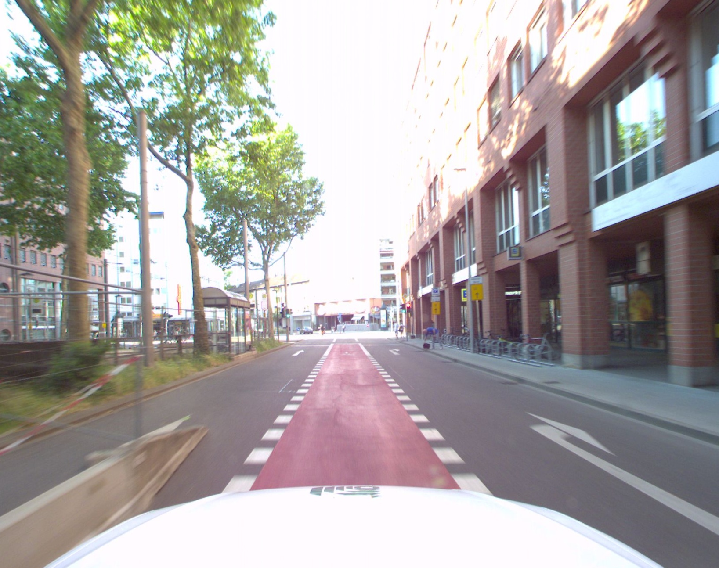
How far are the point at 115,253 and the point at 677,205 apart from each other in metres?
86.6

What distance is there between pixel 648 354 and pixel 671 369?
6856mm

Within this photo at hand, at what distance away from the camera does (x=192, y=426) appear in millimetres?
5325

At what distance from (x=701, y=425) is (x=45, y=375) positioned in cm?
1111

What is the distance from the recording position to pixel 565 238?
42.7 ft

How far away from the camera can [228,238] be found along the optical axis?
127ft

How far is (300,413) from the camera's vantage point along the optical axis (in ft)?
23.3

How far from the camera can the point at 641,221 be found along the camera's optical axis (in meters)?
10.6

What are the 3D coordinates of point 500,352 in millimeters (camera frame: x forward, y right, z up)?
(17903, 5845, -2883)

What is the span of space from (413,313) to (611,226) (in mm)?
30218

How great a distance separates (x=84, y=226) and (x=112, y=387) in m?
3.37

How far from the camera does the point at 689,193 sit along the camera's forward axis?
8752 millimetres

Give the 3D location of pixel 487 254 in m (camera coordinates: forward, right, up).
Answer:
(20.07, 5.82, 1.26)

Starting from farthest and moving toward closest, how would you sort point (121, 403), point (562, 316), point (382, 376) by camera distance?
1. point (562, 316)
2. point (382, 376)
3. point (121, 403)

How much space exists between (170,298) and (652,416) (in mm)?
81653

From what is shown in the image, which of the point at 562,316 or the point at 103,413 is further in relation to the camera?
the point at 562,316

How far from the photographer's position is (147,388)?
9.56 metres

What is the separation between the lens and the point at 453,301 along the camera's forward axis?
27296mm

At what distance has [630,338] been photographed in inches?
808

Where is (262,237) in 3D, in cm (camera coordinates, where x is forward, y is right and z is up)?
(3176, -725, 332)

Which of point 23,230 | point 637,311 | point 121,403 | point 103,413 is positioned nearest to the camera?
point 103,413

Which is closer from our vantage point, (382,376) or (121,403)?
(121,403)

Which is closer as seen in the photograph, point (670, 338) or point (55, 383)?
point (55, 383)
